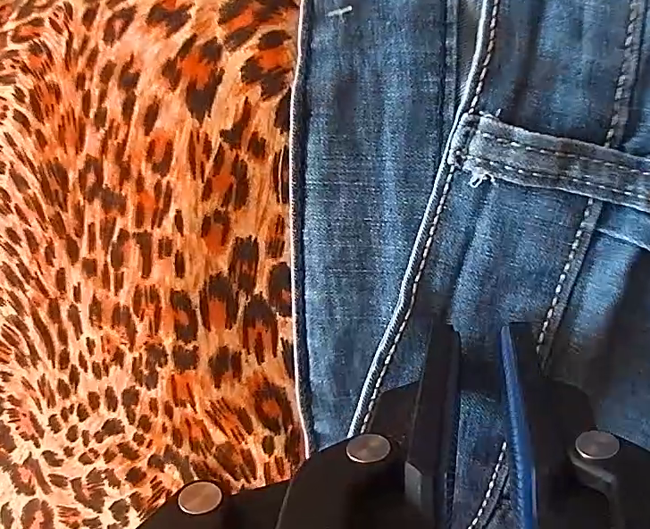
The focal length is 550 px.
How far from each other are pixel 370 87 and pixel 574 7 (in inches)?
2.15

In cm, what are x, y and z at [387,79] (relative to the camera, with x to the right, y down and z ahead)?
(1.4, -4.5, 13.0)

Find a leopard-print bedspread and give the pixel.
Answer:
(66, 126)

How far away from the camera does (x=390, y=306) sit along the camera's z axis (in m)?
0.135

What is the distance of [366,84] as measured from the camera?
13.1 centimetres

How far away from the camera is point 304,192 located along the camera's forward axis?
0.455 feet

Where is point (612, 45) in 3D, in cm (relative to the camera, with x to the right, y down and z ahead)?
(6.8, -5.3, 11.2)

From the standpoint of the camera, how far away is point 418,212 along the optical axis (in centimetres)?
13.1

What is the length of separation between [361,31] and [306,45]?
0.014 meters

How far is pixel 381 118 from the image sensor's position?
0.430 ft

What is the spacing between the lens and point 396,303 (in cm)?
13.4

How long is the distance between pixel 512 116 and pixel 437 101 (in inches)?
0.74

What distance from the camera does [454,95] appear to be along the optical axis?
125 mm

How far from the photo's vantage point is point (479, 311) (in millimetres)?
128

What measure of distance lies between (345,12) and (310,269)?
2.59 inches
